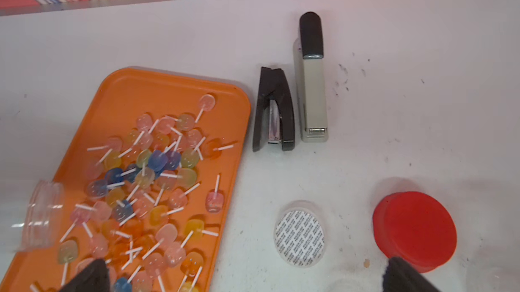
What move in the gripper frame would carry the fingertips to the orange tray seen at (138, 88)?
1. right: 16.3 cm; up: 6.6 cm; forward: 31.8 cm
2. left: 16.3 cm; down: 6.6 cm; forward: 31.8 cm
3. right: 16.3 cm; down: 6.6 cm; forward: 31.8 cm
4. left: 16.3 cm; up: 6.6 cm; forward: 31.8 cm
2. left: 16.3 cm; down: 6.6 cm; forward: 31.8 cm
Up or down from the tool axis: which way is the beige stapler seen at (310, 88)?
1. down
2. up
1. down
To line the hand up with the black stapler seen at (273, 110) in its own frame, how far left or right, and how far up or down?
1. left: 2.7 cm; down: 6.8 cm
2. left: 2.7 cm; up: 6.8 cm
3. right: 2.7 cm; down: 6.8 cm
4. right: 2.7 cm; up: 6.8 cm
3. right: 2.7 cm; down: 6.8 cm
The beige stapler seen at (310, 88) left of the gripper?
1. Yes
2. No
2. No
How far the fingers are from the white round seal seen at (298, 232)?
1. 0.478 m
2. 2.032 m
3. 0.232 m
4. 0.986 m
3. 0.232 m
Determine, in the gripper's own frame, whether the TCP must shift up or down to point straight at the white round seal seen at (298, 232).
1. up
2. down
2. down
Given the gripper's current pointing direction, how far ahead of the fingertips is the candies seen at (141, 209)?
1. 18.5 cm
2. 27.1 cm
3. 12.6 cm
1. 18.5 cm
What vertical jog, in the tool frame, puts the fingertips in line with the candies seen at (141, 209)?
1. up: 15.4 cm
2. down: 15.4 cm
2. down: 15.4 cm
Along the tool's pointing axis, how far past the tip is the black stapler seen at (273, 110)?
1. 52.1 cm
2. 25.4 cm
2. 25.4 cm
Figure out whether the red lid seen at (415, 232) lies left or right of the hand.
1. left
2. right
2. right
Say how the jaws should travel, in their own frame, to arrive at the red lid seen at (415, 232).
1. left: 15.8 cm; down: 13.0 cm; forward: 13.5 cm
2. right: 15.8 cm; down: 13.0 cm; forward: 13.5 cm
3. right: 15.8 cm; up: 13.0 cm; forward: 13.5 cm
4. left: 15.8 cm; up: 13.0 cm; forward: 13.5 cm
2. right: 15.8 cm; down: 13.0 cm; forward: 13.5 cm
